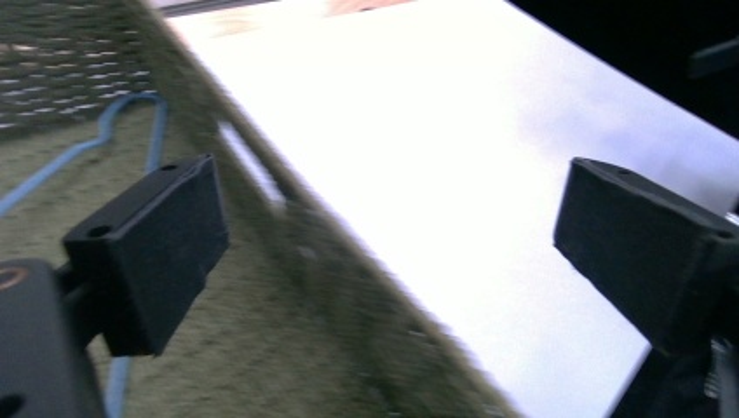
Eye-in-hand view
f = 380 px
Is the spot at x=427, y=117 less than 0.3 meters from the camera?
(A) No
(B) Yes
A
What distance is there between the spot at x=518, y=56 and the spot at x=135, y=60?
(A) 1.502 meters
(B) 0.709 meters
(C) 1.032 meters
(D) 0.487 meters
D
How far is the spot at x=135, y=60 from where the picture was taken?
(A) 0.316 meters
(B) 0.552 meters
A
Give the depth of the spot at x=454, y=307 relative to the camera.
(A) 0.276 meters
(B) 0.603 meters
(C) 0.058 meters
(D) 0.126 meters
A
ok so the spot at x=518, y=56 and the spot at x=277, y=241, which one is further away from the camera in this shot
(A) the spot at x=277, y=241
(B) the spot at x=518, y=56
B
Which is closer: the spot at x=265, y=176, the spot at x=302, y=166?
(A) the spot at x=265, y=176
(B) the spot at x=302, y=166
A
